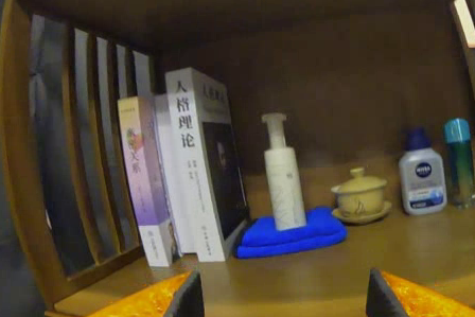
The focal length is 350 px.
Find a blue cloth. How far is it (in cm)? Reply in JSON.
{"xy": [265, 243], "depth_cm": 39.9}
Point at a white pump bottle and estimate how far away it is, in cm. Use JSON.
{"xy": [279, 158], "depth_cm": 46.6}
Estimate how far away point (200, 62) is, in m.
0.586
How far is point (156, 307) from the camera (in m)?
0.105
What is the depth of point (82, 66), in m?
0.411
